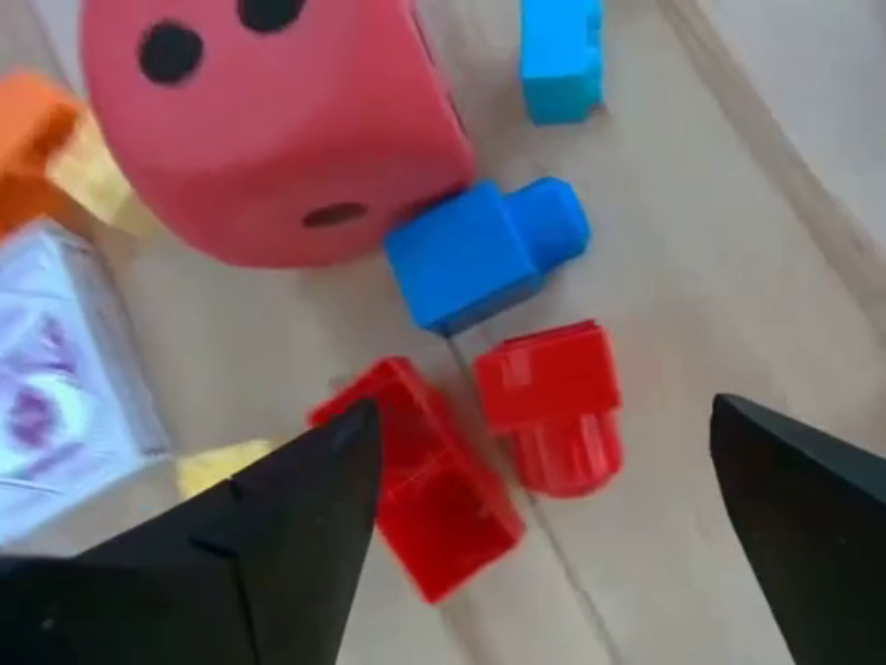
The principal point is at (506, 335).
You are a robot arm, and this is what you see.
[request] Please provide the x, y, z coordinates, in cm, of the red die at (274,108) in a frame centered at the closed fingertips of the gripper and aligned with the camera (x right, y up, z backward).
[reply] [-6.2, 6.9, -2.6]
